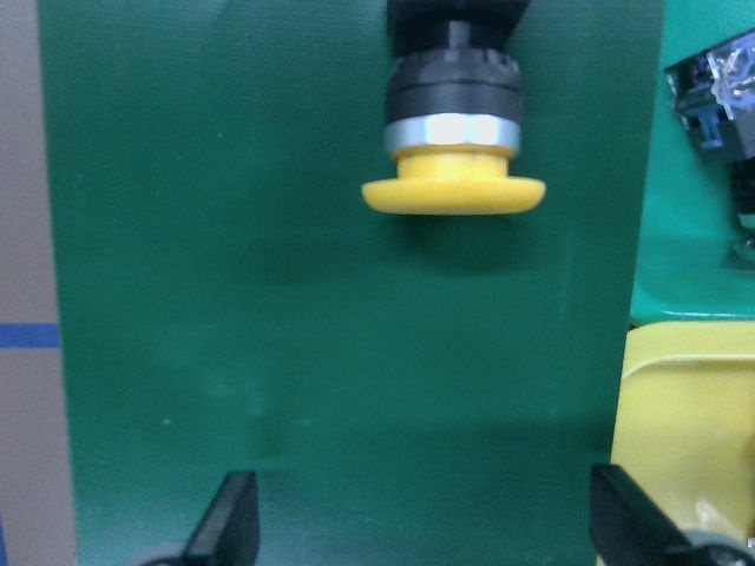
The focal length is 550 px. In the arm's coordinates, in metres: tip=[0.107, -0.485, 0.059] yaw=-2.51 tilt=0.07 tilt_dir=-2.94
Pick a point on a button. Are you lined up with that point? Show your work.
Button: at (454, 130)
Where the gripper would land: (420, 480)
Error right in the picture ≈ 0.003 m
Error up in the picture ≈ 0.094 m
Picture right, in the arm's axes = (cos(yaw), sin(yaw)) = (cos(-2.51), sin(-2.51)) = (-0.807, -0.590)
Picture up, in the arm's axes = (-sin(yaw), cos(yaw)) = (0.590, -0.807)
Move = error right × picture right + error up × picture up = 0.003 × (-0.807, -0.590) + 0.094 × (0.590, -0.807) = (0.053, -0.078) m
New position = tip + move = (0.107, -0.485) + (0.053, -0.078) = (0.160, -0.563) m
Length of the move = √(0.053² + (-0.078)²) = 0.094 m
Lined up (within 0.02 m)? 0.094 ≥ 0.02, so no
